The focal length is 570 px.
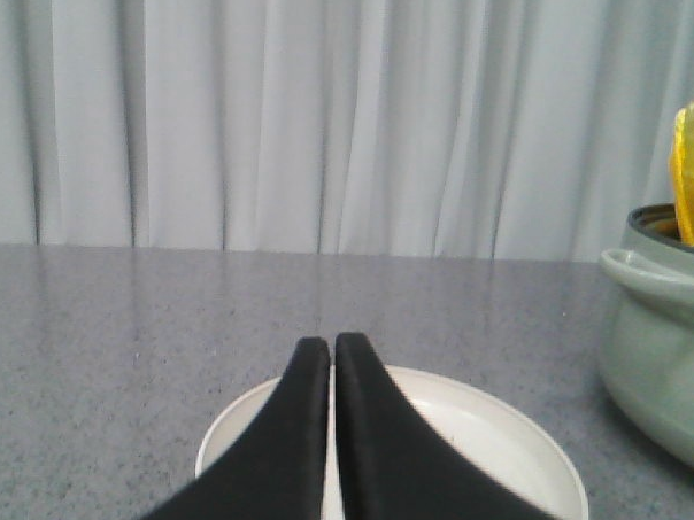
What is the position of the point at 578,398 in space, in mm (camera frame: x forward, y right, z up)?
(431, 169, -101)

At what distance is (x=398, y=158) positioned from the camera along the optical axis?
2.473 ft

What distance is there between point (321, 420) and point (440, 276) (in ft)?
2.066

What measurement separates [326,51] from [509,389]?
1.573 ft

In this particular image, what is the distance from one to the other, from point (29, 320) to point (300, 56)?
1.405 feet

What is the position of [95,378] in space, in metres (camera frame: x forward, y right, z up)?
(0.419, -0.184, -0.087)

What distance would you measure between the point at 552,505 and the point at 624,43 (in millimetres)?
646

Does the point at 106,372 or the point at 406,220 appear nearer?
the point at 106,372

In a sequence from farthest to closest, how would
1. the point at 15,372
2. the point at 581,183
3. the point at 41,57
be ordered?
the point at 581,183, the point at 41,57, the point at 15,372

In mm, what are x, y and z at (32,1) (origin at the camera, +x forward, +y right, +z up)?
(676, -387, 318)

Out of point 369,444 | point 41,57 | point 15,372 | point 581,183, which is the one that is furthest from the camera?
point 581,183

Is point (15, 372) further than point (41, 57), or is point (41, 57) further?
point (41, 57)

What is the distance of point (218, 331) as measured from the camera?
51.1cm

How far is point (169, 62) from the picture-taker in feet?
2.241

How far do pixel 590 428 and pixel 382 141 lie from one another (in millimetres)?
444

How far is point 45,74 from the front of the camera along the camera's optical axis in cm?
69.6

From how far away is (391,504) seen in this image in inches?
2.50

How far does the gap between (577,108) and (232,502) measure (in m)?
0.766

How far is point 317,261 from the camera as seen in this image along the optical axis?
2.416 feet

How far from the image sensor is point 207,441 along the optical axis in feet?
1.007

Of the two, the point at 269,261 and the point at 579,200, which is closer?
the point at 269,261

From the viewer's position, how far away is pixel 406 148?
751 mm

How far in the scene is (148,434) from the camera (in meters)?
0.357
